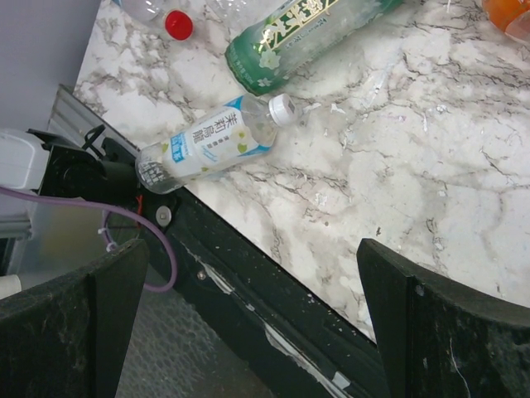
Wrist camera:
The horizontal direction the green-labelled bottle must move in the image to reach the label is left.
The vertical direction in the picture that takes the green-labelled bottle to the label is down.
